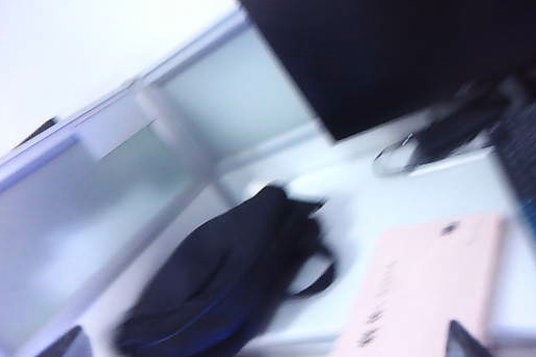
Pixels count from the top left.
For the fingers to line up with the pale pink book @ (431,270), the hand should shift 129mm right.
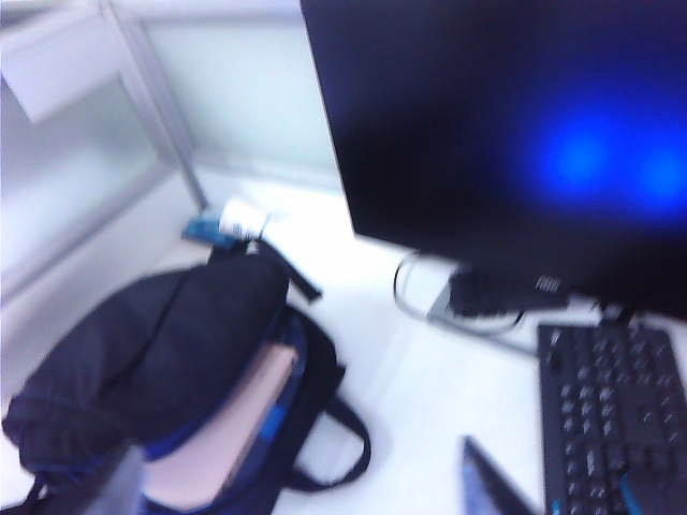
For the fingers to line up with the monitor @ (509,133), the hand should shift 151mm right.
